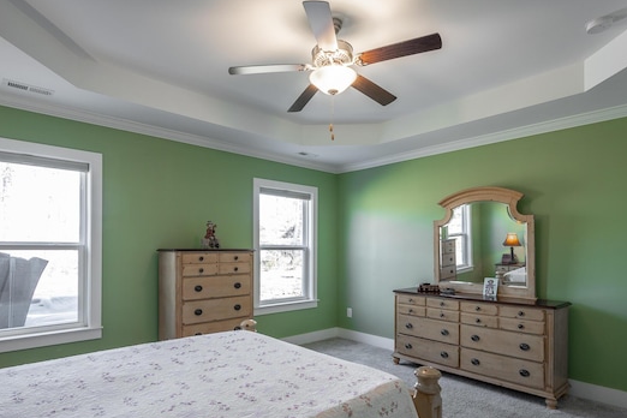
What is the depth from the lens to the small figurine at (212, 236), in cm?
387.5
